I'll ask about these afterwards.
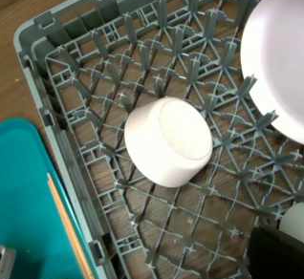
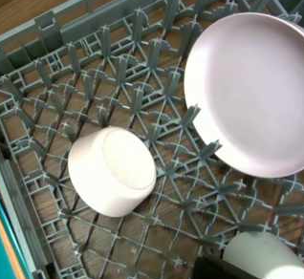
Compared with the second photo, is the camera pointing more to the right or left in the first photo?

left

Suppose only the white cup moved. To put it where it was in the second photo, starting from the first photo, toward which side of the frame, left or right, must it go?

left

